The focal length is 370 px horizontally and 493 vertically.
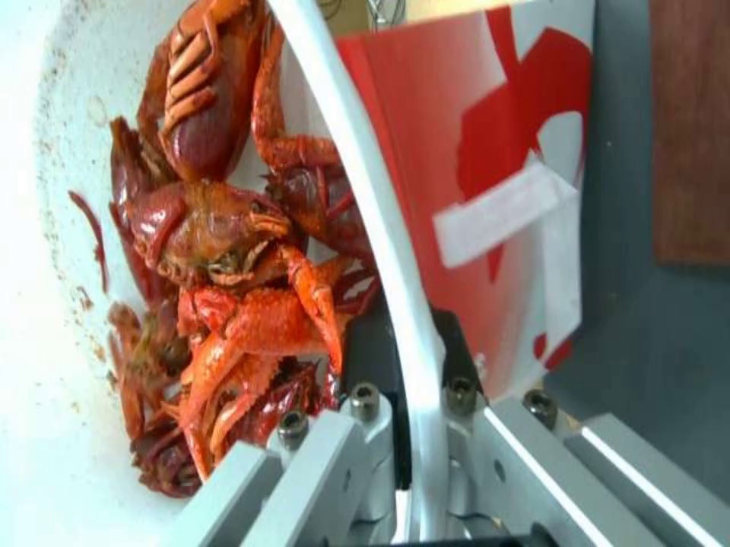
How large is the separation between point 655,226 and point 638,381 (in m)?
0.143

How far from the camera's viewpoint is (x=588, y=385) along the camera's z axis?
1.517 feet

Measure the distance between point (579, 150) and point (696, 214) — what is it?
0.101 meters

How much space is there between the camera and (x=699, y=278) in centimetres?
34.2

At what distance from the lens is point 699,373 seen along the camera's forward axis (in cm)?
36.3

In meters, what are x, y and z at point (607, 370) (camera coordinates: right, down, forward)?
(0.286, 0.087, 0.438)

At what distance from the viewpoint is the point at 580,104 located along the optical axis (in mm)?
349

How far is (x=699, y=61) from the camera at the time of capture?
290 mm

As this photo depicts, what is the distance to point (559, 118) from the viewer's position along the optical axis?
328mm

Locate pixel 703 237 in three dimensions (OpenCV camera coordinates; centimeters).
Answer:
(28.9, -2.3, 31.6)

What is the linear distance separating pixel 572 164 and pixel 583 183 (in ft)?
0.251

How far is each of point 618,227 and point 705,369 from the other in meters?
0.127

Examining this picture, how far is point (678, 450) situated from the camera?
395 mm

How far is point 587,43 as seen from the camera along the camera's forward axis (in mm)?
349

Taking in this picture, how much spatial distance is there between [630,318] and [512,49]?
0.264m

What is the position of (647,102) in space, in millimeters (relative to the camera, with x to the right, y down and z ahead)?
(259, -118, 339)

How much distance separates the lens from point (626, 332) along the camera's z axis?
1.340 ft
